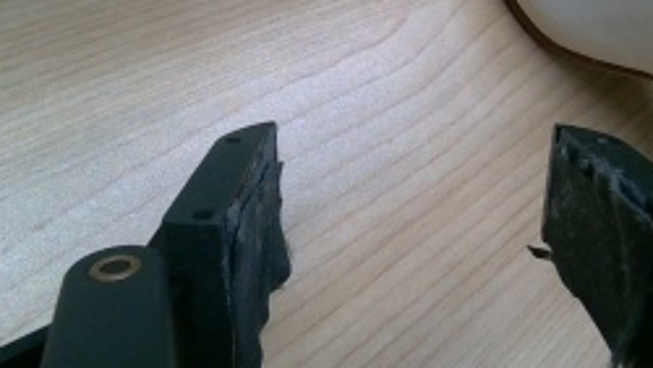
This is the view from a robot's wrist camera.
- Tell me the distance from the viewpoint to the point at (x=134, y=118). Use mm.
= 136
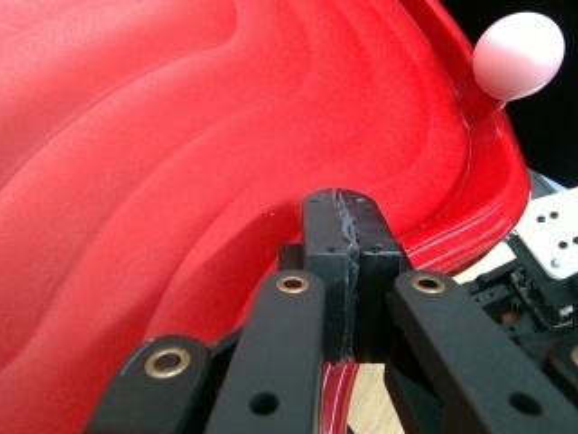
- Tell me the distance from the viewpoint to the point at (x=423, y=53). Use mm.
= 163
